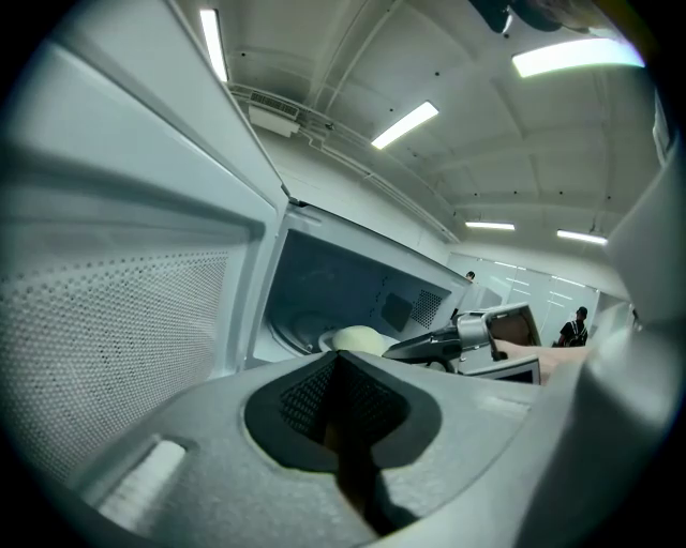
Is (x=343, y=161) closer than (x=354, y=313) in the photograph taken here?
No

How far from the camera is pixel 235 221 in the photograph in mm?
86

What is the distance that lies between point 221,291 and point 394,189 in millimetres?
3889

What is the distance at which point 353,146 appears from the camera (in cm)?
279.9

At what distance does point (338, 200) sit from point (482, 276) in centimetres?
416.8

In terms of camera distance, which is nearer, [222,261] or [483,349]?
[222,261]

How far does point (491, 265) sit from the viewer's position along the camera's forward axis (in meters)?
3.37

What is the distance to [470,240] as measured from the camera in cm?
403.4

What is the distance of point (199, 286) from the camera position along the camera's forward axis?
7.7 cm

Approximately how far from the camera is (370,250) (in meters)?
0.20

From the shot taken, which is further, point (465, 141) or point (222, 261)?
point (465, 141)

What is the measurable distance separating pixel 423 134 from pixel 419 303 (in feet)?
11.88

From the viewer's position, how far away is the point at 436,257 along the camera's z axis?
4485 mm

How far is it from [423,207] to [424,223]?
645 mm

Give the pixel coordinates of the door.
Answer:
(119, 341)

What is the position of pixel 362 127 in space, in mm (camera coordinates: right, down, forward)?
(399, -2676, 2387)

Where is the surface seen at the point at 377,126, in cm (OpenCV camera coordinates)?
(67.7, -269.9, 235.5)

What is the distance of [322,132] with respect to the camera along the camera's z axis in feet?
8.19

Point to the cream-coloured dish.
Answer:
(360, 339)
